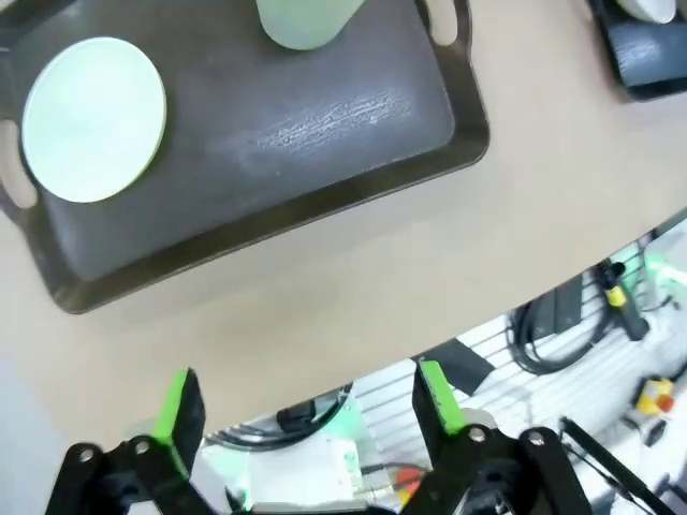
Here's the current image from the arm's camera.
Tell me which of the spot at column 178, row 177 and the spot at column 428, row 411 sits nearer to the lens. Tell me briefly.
The spot at column 428, row 411 is the nearer one.
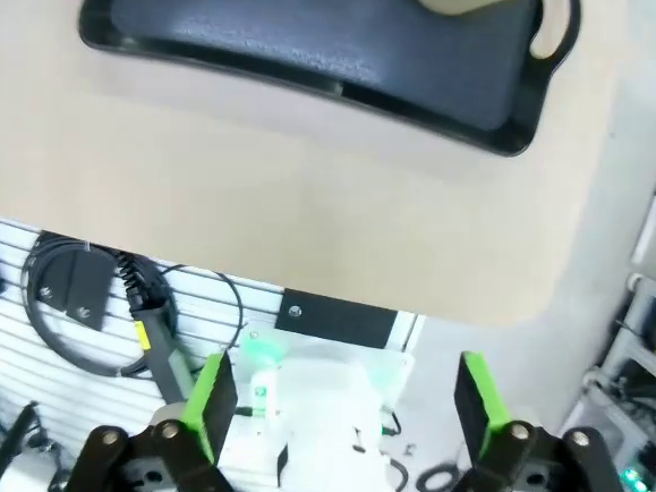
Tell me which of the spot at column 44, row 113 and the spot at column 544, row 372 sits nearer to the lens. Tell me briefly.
The spot at column 44, row 113 is the nearer one.
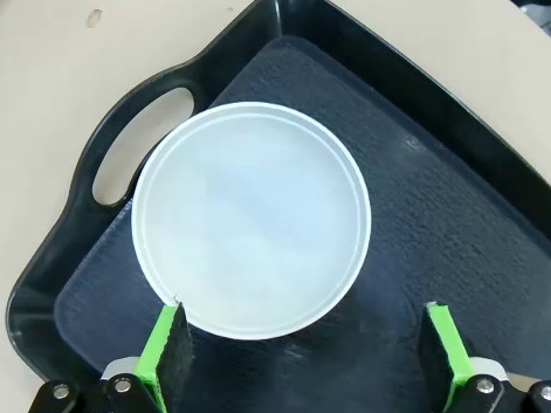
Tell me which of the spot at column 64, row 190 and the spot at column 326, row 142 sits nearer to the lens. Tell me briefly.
The spot at column 326, row 142 is the nearer one.
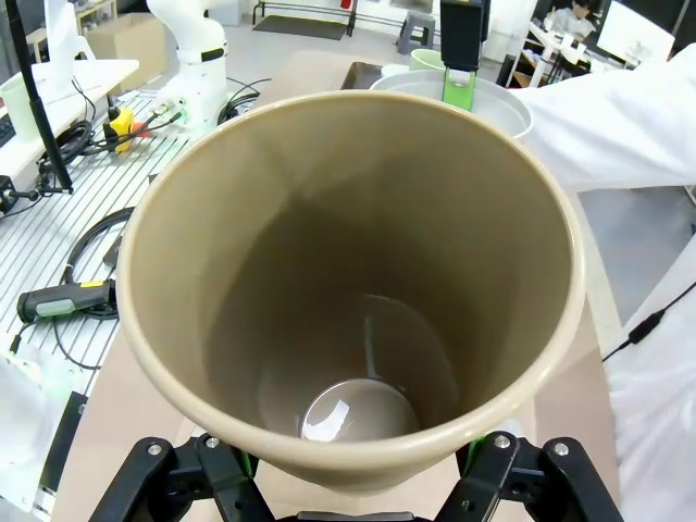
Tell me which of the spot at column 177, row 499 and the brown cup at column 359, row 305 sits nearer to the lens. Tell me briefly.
The spot at column 177, row 499 is the nearer one.
